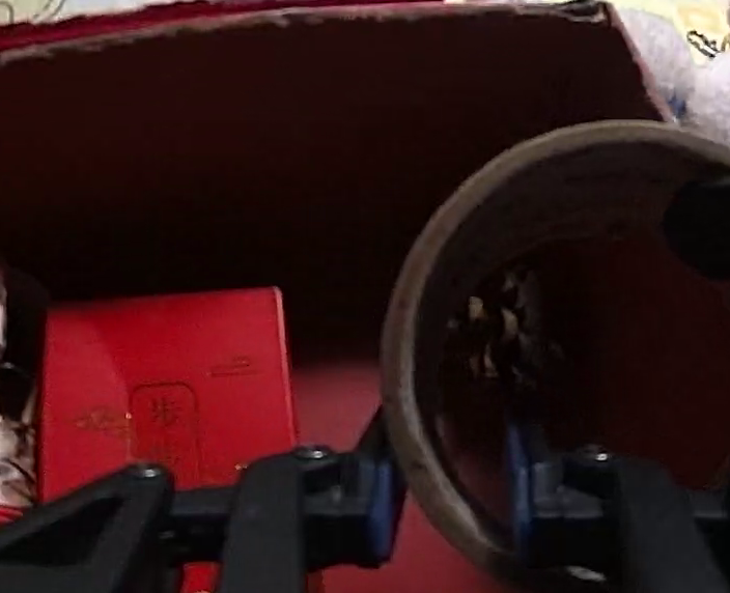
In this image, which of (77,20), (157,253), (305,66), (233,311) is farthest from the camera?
(157,253)

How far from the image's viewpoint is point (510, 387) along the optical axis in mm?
263

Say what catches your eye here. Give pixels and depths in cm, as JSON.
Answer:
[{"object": "red box", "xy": [169, 123], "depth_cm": 22.1}]

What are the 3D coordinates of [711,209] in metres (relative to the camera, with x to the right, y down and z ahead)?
(0.060, -0.015, 0.125)

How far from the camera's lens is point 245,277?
30.1 centimetres

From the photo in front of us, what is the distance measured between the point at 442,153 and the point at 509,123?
26 millimetres

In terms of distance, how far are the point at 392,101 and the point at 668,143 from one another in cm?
11.9

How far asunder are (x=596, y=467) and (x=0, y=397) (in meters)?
0.19

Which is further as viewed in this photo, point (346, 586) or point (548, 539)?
point (346, 586)

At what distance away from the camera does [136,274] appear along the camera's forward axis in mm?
282

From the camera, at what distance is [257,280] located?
304 millimetres

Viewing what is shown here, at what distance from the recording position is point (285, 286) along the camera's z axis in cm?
30.3

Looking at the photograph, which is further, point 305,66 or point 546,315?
point 546,315

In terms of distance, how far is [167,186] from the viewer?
0.24 meters

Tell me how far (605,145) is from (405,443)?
64 mm

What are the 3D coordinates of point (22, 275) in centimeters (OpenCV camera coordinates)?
(-11.9, -0.5, 24.9)

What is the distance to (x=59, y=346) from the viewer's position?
0.770 feet

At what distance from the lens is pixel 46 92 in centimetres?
19.7
